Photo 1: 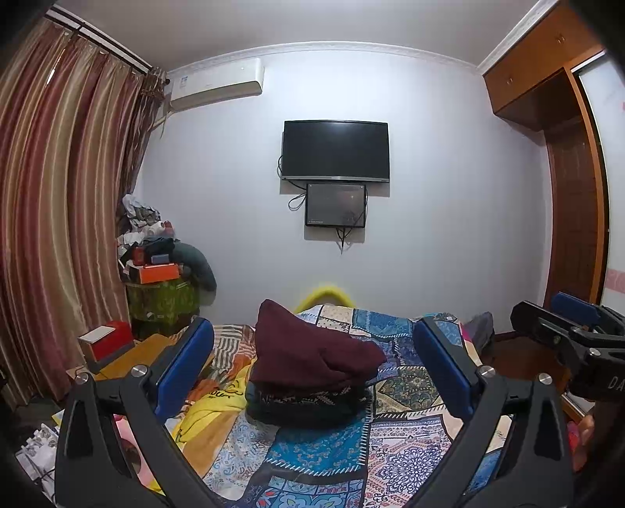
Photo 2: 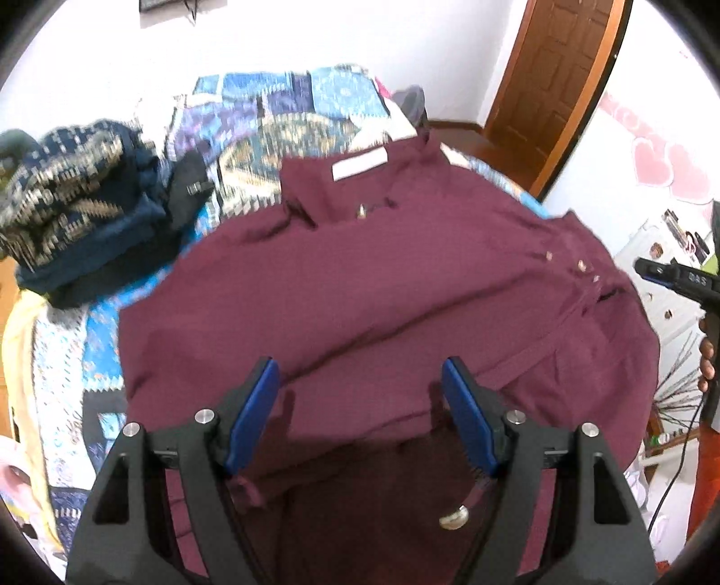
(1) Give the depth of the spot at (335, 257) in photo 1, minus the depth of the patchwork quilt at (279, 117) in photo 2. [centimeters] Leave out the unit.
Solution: 131.0
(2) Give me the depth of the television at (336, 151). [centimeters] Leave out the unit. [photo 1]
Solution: 152.9
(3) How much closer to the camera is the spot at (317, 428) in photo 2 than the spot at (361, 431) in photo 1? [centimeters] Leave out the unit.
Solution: 28.3
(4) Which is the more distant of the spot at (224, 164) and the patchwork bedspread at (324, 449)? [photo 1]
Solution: spot at (224, 164)
